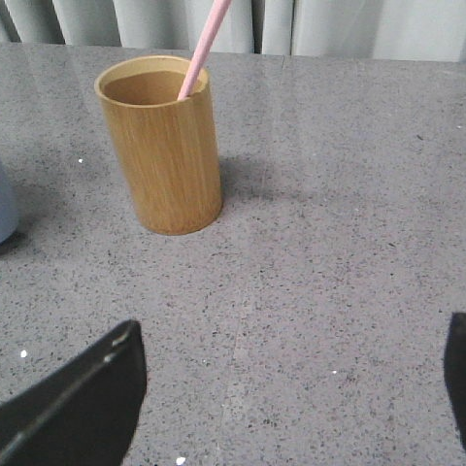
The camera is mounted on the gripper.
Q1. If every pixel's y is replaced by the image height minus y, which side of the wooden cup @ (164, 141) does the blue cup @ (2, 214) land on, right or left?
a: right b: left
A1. b

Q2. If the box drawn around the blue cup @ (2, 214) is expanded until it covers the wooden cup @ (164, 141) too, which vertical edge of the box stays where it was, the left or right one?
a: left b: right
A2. a

